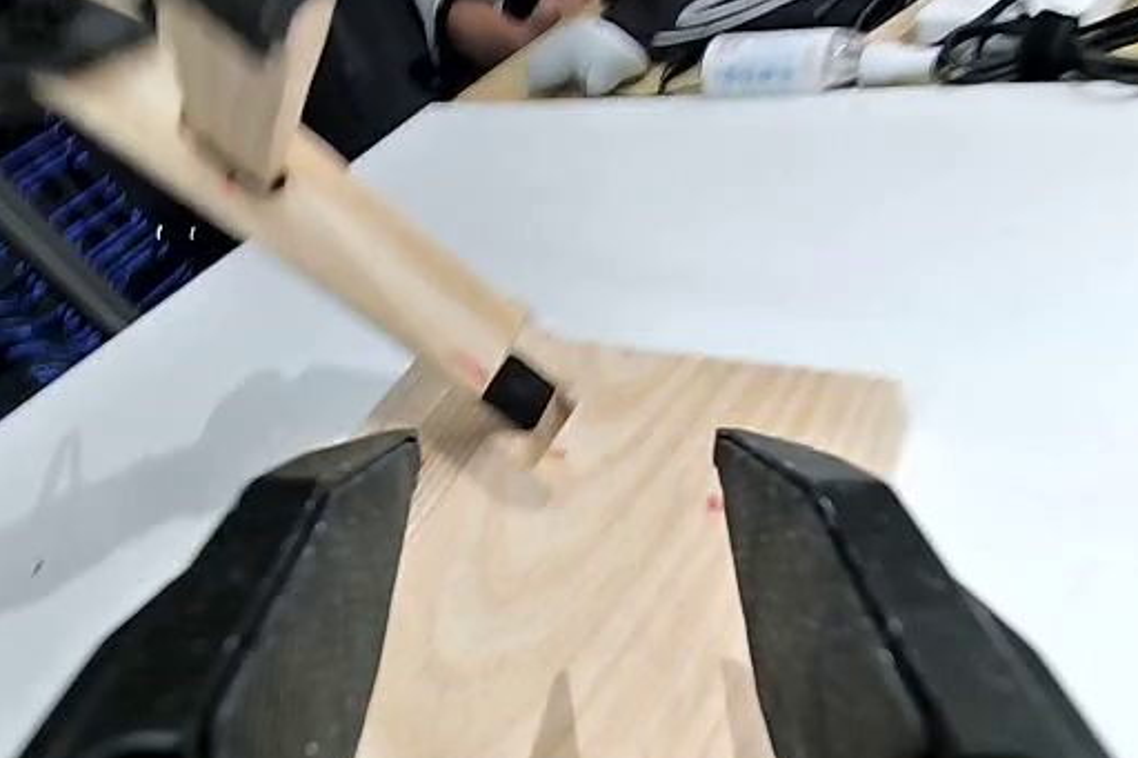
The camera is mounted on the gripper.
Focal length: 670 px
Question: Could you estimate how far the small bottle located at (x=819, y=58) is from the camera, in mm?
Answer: 404

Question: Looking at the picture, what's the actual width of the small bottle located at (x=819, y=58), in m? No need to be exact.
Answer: 0.03

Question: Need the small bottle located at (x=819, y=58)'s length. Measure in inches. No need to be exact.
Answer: 5

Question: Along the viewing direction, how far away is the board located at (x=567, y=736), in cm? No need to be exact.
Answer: 17

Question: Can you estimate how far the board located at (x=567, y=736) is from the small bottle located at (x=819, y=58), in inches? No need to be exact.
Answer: 16

